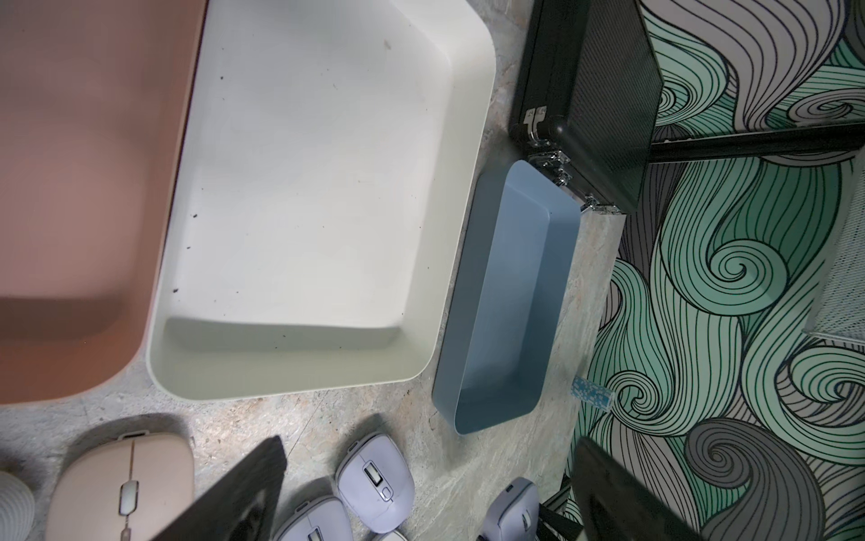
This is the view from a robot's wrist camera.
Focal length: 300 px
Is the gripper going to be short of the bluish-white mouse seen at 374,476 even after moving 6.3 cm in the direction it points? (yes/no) yes
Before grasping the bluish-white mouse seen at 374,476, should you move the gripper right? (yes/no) no
